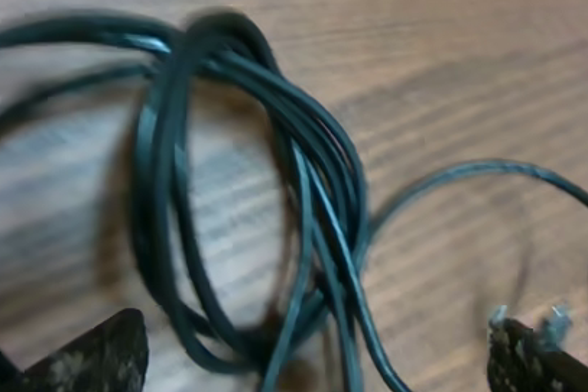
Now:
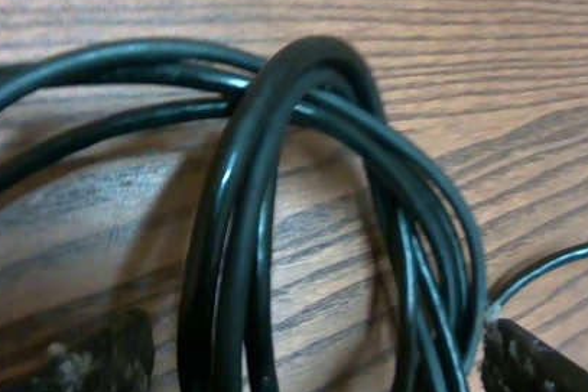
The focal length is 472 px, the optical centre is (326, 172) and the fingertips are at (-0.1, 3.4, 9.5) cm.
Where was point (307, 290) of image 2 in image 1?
[231, 204]
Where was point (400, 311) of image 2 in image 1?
[300, 218]
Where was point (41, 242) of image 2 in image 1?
[24, 177]
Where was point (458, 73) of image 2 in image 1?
[357, 31]
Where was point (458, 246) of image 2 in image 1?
[346, 170]
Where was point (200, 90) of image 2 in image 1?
[132, 53]
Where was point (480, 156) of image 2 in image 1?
[376, 99]
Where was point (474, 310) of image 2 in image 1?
[359, 216]
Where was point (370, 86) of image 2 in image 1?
[265, 47]
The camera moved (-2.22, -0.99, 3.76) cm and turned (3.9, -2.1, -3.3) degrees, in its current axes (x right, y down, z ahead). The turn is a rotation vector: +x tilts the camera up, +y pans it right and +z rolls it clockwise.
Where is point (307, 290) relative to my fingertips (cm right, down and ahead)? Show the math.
Same point in image 1: (231, 204)
Lens distortion: small
Without the rotation = (231, 204) rotated by (-3.9, 2.1, 3.3) degrees = (246, 231)
Shift in x = 246 - 307 = -61 px
Pixels from centre = 246 - 326 = -80 px
Depth = (focal length * move right - pixels from centre * move ahead) / shift = (472 * (-2.22) - (-80) * 3.76) / (-61) = (-1047.84 - (-300.8)) / (-61) = -747.04 / (-61) = 12.2 cm
Right of the camera = (x - centre x) * depth / focal length = (307 - 326) * 12.2 / 472 = -0.5 cm
Down from the camera = (y - centre y) * depth / focal length = (290 - 172) * 12.2 / 472 = 3.0 cm
From the fingertips = (right, down, depth) - fingertips = (-0.5, 3.0, 12.2) - (-0.1, 3.4, 9.5) = (-0.4, -0.4, 2.7) cm
Would the fingertips close on that exact spot? no
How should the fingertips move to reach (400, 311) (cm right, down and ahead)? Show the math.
Same point in image 1: (300, 218)
Lens distortion: small
Without the rotation = (300, 218) rotated by (-3.9, 2.1, 3.3) degrees = (314, 250)
Shift in x = 314 - 400 = -86 px
Pixels from centre = 314 - 326 = -12 px
Depth = (focal length * move right - pixels from centre * move ahead) / shift = (472 * (-2.22) - (-12) * 3.76) / (-86) = (-1047.84 - (-45.12)) / (-86) = -1002.72 / (-86) = 11.7 cm
Right of the camera = (x - centre x) * depth / focal length = (400 - 326) * 11.7 / 472 = 1.8 cm
Down from the camera = (y - centre y) * depth / focal length = (311 - 172) * 11.7 / 472 = 3.4 cm
From the fingertips = (right, down, depth) - fingertips = (1.8, 3.4, 11.7) - (-0.1, 3.4, 9.5) = (1.9, 0.0, 2.2) cm
Would the fingertips close on that exact spot? no
